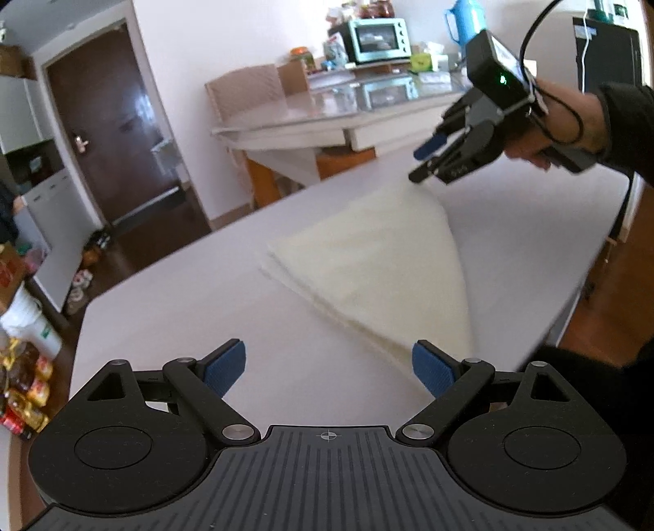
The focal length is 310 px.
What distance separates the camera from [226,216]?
196.5cm

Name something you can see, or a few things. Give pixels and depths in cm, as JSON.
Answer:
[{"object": "white table", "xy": [171, 310], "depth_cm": 29.8}, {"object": "cream towel", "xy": [379, 269], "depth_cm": 27.5}, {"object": "brown door", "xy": [110, 135], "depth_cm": 238.2}, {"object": "mint toaster oven", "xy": [377, 39], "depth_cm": 156.1}]

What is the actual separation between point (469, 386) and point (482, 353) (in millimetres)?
117

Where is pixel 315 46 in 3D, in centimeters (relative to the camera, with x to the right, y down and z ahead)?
(-7.7, -149.3, 165.3)

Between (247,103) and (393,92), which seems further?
(247,103)

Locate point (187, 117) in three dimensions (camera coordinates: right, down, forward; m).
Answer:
(-0.839, -0.907, 1.530)

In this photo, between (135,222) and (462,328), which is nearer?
(462,328)

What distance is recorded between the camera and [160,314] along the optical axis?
0.972ft

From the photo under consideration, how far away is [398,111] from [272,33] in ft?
5.40

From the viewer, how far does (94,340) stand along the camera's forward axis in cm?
28.4

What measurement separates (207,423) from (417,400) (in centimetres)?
14.2

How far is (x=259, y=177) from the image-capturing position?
1.07 metres

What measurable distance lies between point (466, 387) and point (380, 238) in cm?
24.0

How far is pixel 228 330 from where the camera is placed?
25.7 centimetres

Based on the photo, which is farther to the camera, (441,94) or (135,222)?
(135,222)

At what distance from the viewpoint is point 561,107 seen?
0.680ft

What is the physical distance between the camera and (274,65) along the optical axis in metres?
1.49

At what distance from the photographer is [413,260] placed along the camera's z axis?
27.3 centimetres
